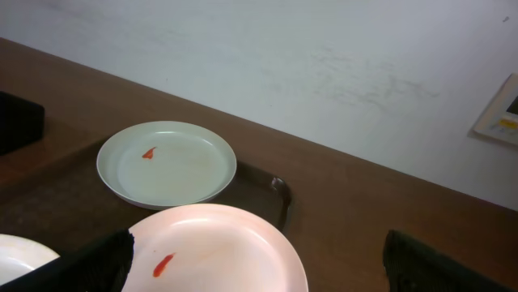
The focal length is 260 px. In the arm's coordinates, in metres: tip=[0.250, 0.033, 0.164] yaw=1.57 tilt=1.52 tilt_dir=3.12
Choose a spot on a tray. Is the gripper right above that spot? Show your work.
Tray: pixel (61, 209)
Where the gripper would land: below the picture
Offset right in the picture ≈ -0.180 m
Offset up in the picture ≈ 0.155 m
Picture right, in the arm's axes = (cos(yaw), sin(yaw)) = (cos(1.57), sin(1.57)) = (0.001, 1.000)
Picture up, in the arm's axes = (-sin(yaw), cos(yaw)) = (-1.000, 0.001)
Move = offset right * picture right + offset up * picture up = -0.180 * (0.001, 1.000) + 0.155 * (-1.000, 0.001) = (-0.155, -0.180) m
New position = tip + move = (0.250, 0.033) + (-0.155, -0.180) = (0.095, -0.147) m
Length of the move = sqrt((-0.155)^2 + (-0.180)^2) = 0.238 m
Lined up (within 0.02 m)? 0.238 >= 0.02, so no
